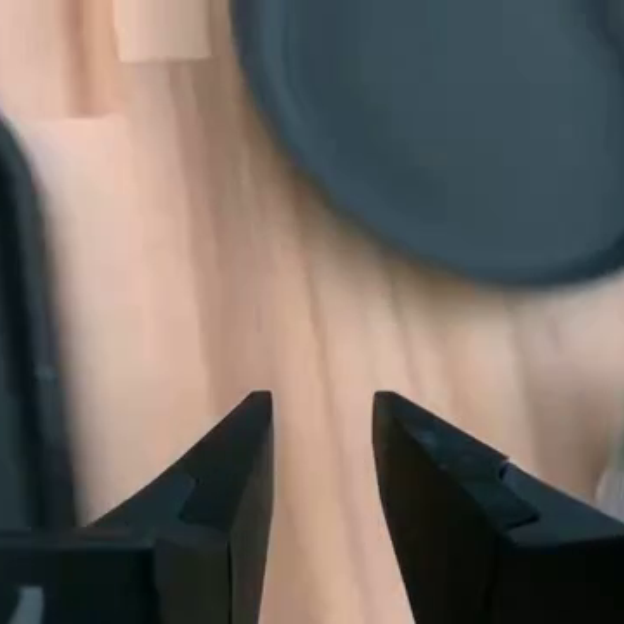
**Question:** Tell me the distance from the viewpoint to the plate at [487, 120]. Answer in meters. Just the number.
**Answer:** 0.285

**Question:** Could you tell me the side and height adjustment to line the gripper up with the plate at [487, 120] in meters? Just the number. Use signs: + is left and up.
**Answer:** [-0.097, 0.049]

